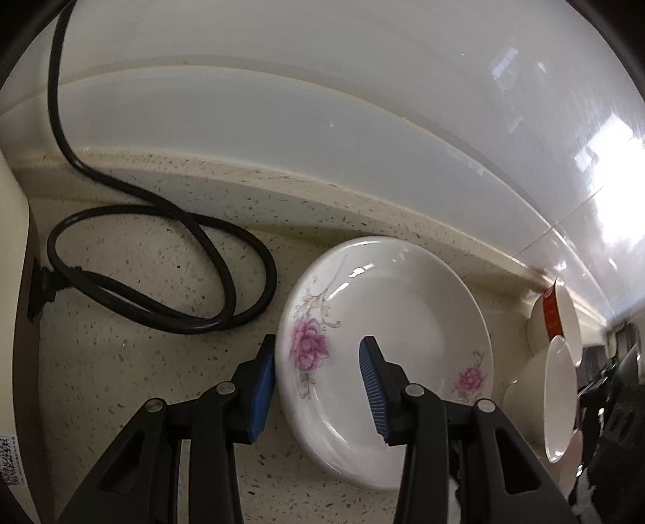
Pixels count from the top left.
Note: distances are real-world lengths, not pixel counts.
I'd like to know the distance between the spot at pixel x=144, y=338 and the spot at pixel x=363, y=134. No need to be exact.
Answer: 199mm
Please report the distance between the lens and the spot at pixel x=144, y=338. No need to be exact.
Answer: 131mm
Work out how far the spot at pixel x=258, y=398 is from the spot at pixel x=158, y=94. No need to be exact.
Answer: 190mm
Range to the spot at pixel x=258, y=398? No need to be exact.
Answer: 78mm
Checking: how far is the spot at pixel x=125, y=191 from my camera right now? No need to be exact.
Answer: 145mm
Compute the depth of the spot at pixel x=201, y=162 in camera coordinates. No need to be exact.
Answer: 158mm
